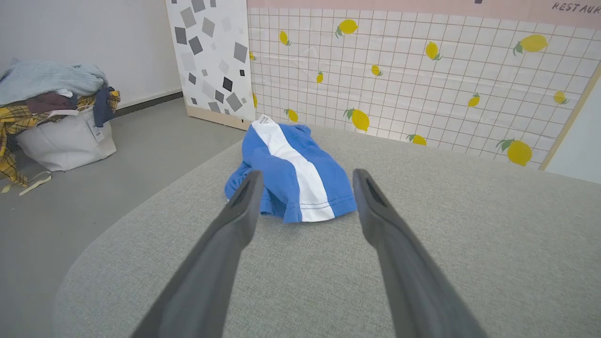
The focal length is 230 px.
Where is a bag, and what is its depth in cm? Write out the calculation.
Location: (61, 135)
Edge pixels: (59, 120), (75, 168)
Apparent size = √((75 − 59)² + (168 − 120)²) = 51 px
Real size ≈ 23.1 cm
Depth = focal length × real size ÷ apparent size = 230 × 23.1 ÷ 51 = 104.2 cm
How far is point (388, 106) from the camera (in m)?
0.931
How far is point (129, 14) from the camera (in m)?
1.390
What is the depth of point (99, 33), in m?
1.293
